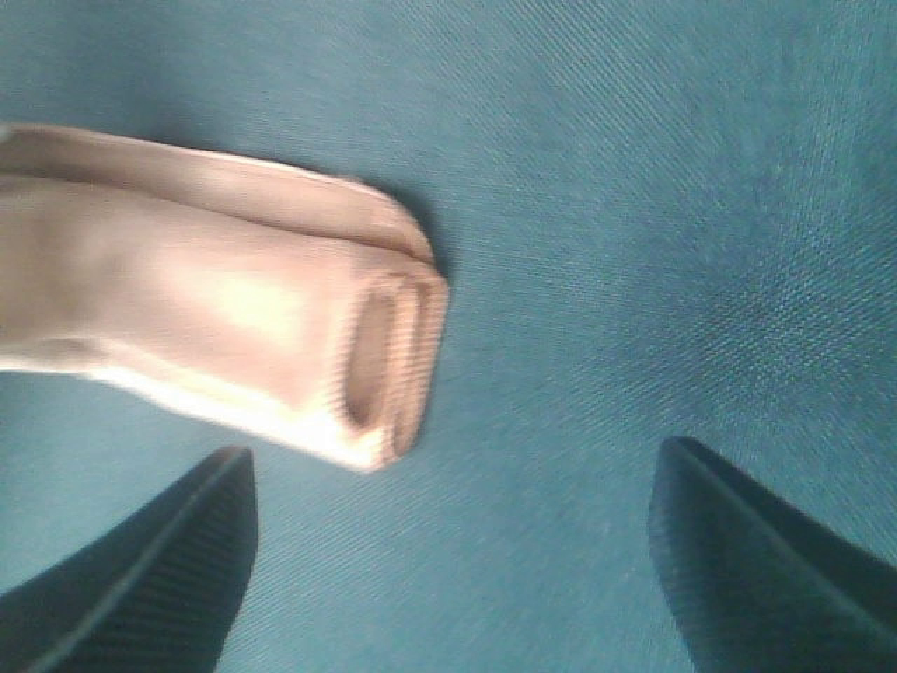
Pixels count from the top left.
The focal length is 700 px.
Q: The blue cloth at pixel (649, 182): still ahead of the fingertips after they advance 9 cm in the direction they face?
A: yep
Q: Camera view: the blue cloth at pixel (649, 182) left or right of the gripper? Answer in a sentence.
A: Horizontally, the blue cloth at pixel (649, 182) is offset from the gripper to the right.
